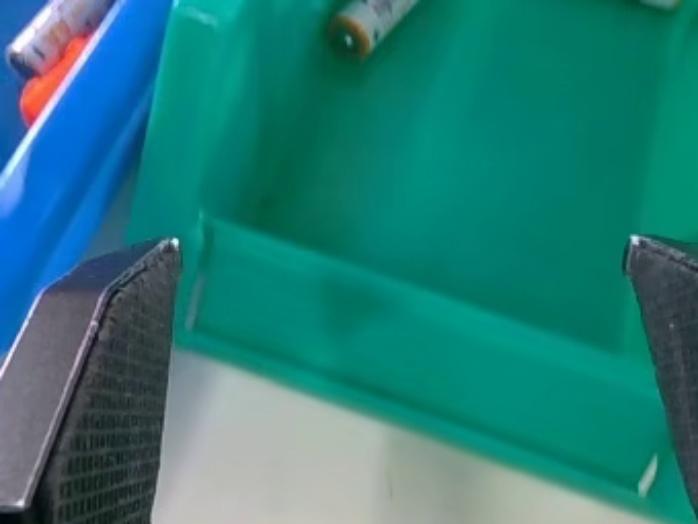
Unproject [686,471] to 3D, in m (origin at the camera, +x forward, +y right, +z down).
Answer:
(0.094, 0.037, 0.023)

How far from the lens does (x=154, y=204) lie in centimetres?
15.7

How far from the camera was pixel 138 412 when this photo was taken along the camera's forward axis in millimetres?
79

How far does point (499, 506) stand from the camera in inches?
7.37

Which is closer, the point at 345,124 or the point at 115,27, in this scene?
the point at 115,27

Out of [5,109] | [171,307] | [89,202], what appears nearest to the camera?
[171,307]

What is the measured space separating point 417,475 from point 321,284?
5.3cm

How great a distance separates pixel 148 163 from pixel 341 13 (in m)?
0.110

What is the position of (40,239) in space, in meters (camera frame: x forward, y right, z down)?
(0.135, -0.053, -0.004)

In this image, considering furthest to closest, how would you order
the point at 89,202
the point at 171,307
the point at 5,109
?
the point at 5,109
the point at 89,202
the point at 171,307

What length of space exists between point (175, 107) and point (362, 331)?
0.203 feet

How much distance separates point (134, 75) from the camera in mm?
152

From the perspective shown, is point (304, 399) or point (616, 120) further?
point (616, 120)

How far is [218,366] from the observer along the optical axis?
186 millimetres

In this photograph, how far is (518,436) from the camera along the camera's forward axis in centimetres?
18.2

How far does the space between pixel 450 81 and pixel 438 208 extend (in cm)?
4.6

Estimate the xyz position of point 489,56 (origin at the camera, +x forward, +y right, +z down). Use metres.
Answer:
(0.256, 0.044, -0.065)

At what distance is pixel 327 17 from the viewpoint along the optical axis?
239mm

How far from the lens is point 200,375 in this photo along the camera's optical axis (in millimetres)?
185

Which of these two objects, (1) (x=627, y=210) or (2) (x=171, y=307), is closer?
(2) (x=171, y=307)

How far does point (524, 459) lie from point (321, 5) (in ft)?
0.439

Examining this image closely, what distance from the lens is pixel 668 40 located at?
270 mm

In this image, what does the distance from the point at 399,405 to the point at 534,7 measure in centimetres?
15.1
